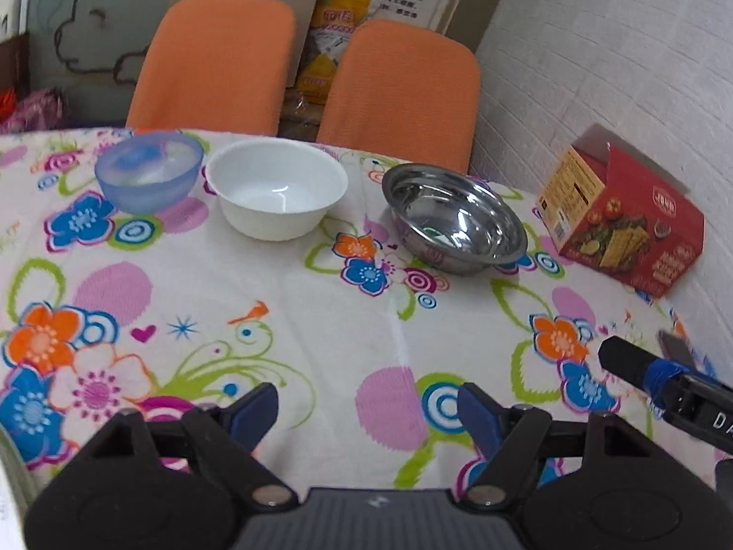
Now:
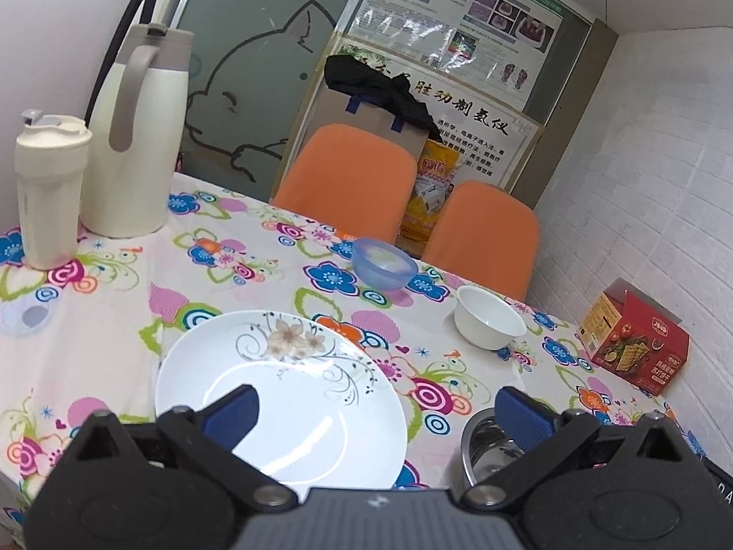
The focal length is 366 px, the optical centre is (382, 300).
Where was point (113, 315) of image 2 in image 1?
out of view
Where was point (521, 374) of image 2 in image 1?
[407, 319]
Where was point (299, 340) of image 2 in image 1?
out of view
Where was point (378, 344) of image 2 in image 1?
[100, 337]
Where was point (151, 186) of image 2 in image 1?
out of view
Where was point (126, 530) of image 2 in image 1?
on the gripper
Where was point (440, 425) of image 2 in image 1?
hidden
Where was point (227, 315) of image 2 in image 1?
out of view
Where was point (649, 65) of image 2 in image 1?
out of view
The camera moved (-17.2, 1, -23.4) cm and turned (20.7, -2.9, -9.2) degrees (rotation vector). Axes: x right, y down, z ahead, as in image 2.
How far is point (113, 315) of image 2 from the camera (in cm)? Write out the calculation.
In image 1: out of view, so can't triangulate
Estimated depth: about 26.7 cm
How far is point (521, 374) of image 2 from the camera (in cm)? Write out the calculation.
In image 1: (407, 319)
Lens distortion: too large to triangulate
Estimated depth: about 48.2 cm
